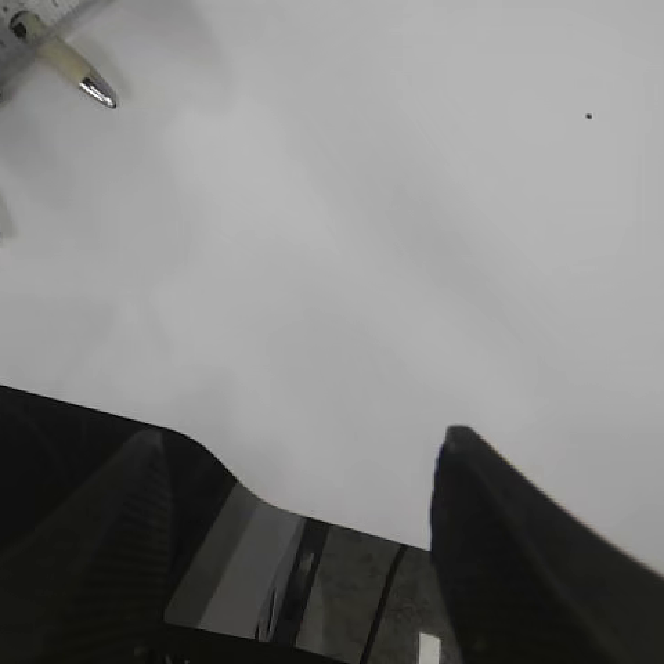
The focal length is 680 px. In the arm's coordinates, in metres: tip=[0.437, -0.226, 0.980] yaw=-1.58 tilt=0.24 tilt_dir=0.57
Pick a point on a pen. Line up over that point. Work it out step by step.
Pen: pixel (28, 26)
Going straight down, the gripper lands at: (345, 268)
Offset right in the image ≈ -0.139 m
Offset up in the image ≈ 0.105 m
Image right, in the arm's axes = (cos(yaw), sin(yaw)) = (cos(-1.58), sin(-1.58)) = (-0.009, -1.000)
Image up, in the arm's axes = (-sin(yaw), cos(yaw)) = (1.000, -0.009)
Move = offset right · image right + offset up · image up = -0.139 · (-0.009, -1.000) + 0.105 · (1.000, -0.009) = (0.106, 0.138) m
New position = tip + move = (0.437, -0.226) + (0.106, 0.138) = (0.543, -0.088) m
Length of the move = √(0.106² + 0.138²) = 0.174 m
Lined up to begin with (within 0.02 m)? 0.174 ≥ 0.02, so no
